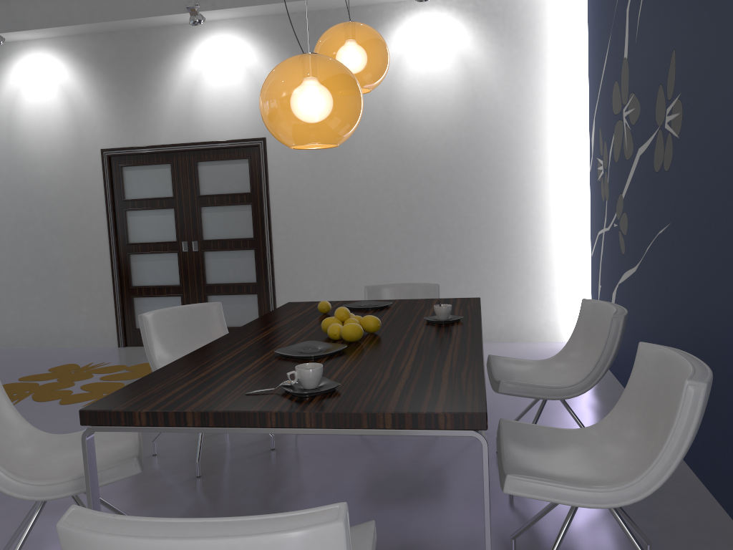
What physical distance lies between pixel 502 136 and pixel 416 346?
3.91m

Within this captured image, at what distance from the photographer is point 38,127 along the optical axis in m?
6.58

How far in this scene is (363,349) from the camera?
2.38m

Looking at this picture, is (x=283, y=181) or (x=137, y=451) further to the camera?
(x=283, y=181)

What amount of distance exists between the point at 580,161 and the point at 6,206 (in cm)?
585

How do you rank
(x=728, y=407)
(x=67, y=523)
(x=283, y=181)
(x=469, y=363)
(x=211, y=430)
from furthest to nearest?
(x=283, y=181)
(x=728, y=407)
(x=469, y=363)
(x=211, y=430)
(x=67, y=523)

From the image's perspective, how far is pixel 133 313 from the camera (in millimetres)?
6638

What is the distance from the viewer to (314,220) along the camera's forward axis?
619 centimetres

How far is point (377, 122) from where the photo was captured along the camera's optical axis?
5.99 meters

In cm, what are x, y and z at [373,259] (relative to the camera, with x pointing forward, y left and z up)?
(613, -7, 15)

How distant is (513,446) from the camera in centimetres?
215

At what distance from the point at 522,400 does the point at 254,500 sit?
2.03 meters

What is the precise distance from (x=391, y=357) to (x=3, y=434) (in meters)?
1.42

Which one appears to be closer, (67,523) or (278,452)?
(67,523)

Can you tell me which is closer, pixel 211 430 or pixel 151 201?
pixel 211 430

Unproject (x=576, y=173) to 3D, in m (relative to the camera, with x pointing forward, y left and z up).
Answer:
(5.74, -1.90, 0.92)

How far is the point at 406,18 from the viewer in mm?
5842

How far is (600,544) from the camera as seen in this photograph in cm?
240

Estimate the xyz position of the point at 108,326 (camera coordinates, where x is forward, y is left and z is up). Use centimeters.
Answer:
(668, 272, -54)

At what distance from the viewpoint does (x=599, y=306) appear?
3092 millimetres

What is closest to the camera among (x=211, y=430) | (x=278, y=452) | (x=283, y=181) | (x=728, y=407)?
(x=211, y=430)

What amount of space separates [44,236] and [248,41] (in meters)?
2.97

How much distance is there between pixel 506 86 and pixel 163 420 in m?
4.89
